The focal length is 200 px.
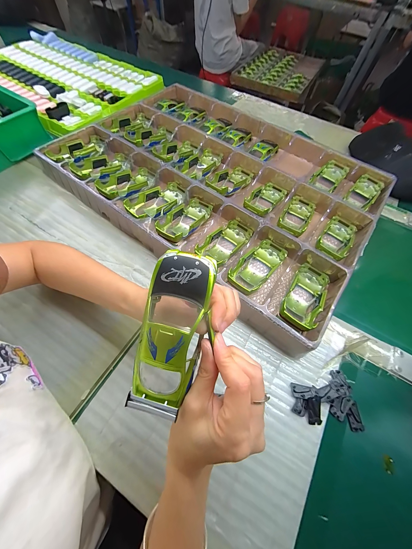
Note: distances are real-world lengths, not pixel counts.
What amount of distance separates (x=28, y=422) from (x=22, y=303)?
21.2 centimetres

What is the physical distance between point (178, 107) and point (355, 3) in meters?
1.704

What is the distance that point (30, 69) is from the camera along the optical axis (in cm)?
65.0

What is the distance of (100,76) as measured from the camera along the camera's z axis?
638 mm

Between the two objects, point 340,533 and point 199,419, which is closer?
point 199,419

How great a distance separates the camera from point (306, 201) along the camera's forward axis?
43.6 cm

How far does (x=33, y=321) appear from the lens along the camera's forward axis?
309 mm

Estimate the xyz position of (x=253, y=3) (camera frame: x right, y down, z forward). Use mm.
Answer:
(318, -1814, 1341)

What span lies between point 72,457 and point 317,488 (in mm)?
278

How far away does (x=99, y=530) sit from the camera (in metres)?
0.265

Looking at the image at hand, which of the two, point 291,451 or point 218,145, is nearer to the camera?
point 291,451

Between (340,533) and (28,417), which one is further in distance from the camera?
(340,533)

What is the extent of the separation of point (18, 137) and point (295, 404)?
74.0 centimetres

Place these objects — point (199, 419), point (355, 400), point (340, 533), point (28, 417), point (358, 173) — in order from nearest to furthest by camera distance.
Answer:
point (199, 419) → point (28, 417) → point (340, 533) → point (355, 400) → point (358, 173)

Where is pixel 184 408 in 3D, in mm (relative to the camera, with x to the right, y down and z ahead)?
(-17, 105, 155)

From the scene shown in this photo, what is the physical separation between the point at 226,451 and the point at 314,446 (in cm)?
19.6

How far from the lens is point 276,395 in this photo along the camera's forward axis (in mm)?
273

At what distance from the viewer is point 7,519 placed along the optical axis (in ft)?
0.436

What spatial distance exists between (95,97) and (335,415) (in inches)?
36.88

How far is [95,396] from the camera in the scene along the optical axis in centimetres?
26.4

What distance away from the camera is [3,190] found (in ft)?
1.408

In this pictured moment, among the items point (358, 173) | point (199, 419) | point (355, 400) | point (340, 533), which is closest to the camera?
point (199, 419)

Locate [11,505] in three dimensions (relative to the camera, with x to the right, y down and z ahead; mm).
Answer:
(-137, 163, 138)
